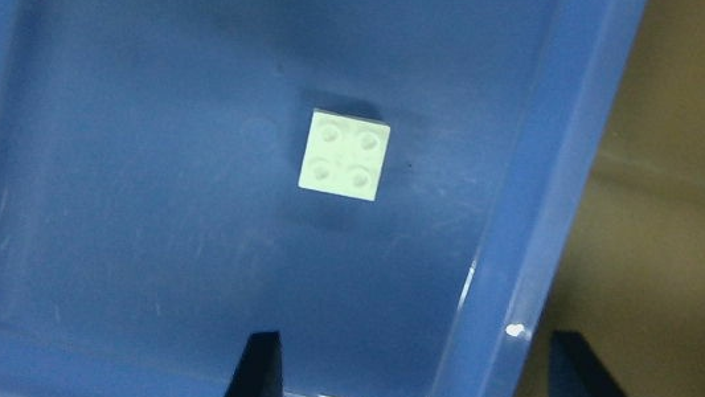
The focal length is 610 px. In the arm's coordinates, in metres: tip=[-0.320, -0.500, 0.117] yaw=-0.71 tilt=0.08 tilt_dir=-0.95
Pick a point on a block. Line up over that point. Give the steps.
Block: pixel (347, 147)
Spot straight below the gripper: (379, 227)
Offset right in the picture ≈ -0.015 m
Offset up in the picture ≈ 0.040 m
Picture right, in the arm's axes = (cos(yaw), sin(yaw)) = (cos(-0.71), sin(-0.71)) = (0.758, -0.652)
Picture up, in the arm's axes = (-sin(yaw), cos(yaw)) = (0.652, 0.758)
Move = offset right * picture right + offset up * picture up = -0.015 * (0.758, -0.652) + 0.040 * (0.652, 0.758) = (0.015, 0.040) m
New position = tip + move = (-0.320, -0.500) + (0.015, 0.040) = (-0.305, -0.460) m
Distance to move = sqrt(0.015^2 + 0.040^2) = 0.043 m
Already lined up (within 0.02 m)? 0.043 >= 0.02, so no
